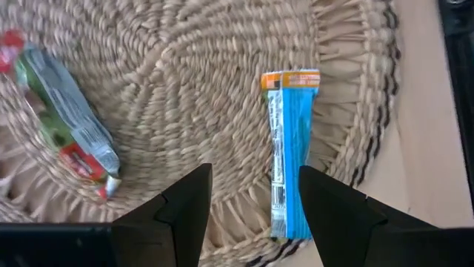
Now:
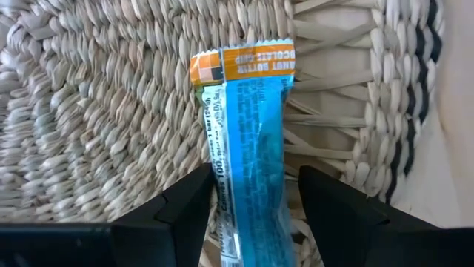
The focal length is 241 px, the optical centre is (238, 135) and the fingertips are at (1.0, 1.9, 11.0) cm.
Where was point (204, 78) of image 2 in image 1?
[269, 85]
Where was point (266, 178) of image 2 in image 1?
[302, 138]
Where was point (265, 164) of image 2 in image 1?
[301, 131]
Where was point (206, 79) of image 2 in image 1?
[270, 86]
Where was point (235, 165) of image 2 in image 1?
[286, 130]
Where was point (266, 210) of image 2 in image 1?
[301, 156]
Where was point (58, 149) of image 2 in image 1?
[176, 119]
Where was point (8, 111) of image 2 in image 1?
[152, 93]
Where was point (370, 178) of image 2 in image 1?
[354, 157]
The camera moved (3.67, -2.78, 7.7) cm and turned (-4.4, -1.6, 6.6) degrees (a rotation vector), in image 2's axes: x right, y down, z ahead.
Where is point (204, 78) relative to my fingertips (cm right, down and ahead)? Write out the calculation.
Same point in image 1: (269, 85)
Lens distortion: small
Without the rotation = (269, 85) rotated by (4.4, 1.6, -6.6) degrees = (269, 61)
Disparity in x = 269 - 204 = 65 px
Pixels from centre = 269 - 238 = 31 px
Depth = (focal length * move right - pixels from centre * move ahead) / disparity = (241 * 3.67 - 31 * 7.7) / 65 = (884.47 - 238.7) / 65 = 645.77 / 65 = 9.9 cm
Right of the camera = (x - centre x) * depth / focal length = (204 - 238) * 9.9 / 241 = -1.4 cm
Down from the camera = (y - centre y) * depth / focal length = (78 - 135) * 9.9 / 241 = -2.3 cm
Offset = (right, down, depth) - fingertips = (-1.4, -2.3, 9.9) - (1.0, 1.9, 11.0) = (-2.4, -4.2, -1.1) cm
Is that point where the fingertips would close? no
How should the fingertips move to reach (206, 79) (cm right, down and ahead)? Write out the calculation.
Same point in image 1: (270, 86)
Lens distortion: small
Without the rotation = (270, 86) rotated by (4.4, 1.6, -6.6) degrees = (270, 62)
Disparity in x = 270 - 206 = 64 px
Pixels from centre = 270 - 238 = 32 px
Depth = (focal length * move right - pixels from centre * move ahead) / disparity = (241 * 3.67 - 32 * 7.7) / 64 = (884.47 - 246.4) / 64 = 638.07 / 64 = 10.0 cm
Right of the camera = (x - centre x) * depth / focal length = (206 - 238) * 10.0 / 241 = -1.3 cm
Down from the camera = (y - centre y) * depth / focal length = (79 - 135) * 10.0 / 241 = -2.3 cm
Offset = (right, down, depth) - fingertips = (-1.3, -2.3, 10.0) - (1.0, 1.9, 11.0) = (-2.3, -4.2, -1.0) cm
Is that point where the fingertips would close? no
